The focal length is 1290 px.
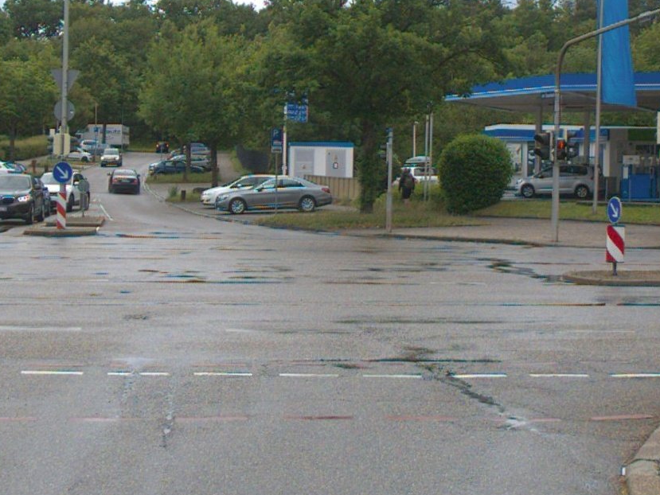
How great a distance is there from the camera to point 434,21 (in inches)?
1698

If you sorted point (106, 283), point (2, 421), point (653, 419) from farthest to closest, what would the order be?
1. point (106, 283)
2. point (653, 419)
3. point (2, 421)

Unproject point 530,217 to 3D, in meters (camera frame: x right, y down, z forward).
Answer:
(7.07, -1.00, 45.58)

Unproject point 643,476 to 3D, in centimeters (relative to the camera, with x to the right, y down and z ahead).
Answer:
(164, 114, 685)

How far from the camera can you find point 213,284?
1987cm

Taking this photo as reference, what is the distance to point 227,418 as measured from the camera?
8.44 metres

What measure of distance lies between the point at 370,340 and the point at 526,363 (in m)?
1.96

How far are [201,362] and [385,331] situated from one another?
3085mm

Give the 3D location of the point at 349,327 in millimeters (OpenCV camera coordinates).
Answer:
(204, 835, 14136)

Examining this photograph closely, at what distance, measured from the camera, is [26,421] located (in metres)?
8.25

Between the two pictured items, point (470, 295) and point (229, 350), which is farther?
point (470, 295)

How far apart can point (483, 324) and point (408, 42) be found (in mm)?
27455

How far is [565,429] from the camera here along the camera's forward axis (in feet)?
27.9

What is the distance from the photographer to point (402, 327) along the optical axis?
14.0 meters

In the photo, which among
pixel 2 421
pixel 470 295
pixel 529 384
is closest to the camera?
pixel 2 421

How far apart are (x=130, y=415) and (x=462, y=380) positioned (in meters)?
3.13

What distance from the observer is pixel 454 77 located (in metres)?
45.8

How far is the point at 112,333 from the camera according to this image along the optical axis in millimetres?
13091

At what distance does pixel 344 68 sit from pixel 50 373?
36.8 m

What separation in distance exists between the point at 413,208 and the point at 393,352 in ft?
113

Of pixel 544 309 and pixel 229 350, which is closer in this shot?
pixel 229 350

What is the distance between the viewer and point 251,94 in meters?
46.1

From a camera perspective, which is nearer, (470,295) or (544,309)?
(544,309)
